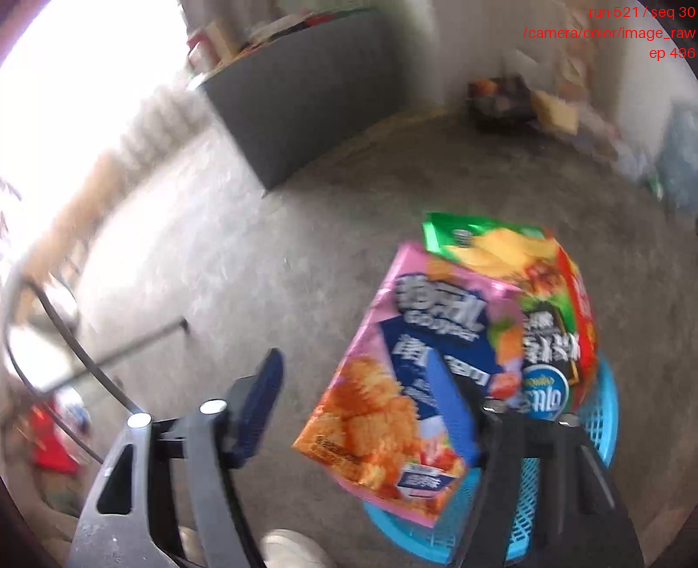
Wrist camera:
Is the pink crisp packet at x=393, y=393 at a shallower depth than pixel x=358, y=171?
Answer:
yes
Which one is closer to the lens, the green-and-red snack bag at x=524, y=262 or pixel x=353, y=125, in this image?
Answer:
green-and-red snack bag at x=524, y=262
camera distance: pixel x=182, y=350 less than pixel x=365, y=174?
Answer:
yes
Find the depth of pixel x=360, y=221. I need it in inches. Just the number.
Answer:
23.2
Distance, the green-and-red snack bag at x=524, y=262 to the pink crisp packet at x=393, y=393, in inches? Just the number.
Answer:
6.4
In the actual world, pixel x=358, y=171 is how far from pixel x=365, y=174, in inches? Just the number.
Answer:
1.1
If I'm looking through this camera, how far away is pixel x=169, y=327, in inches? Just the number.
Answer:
23.6
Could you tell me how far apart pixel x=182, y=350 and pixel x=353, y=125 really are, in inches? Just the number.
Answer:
32.2
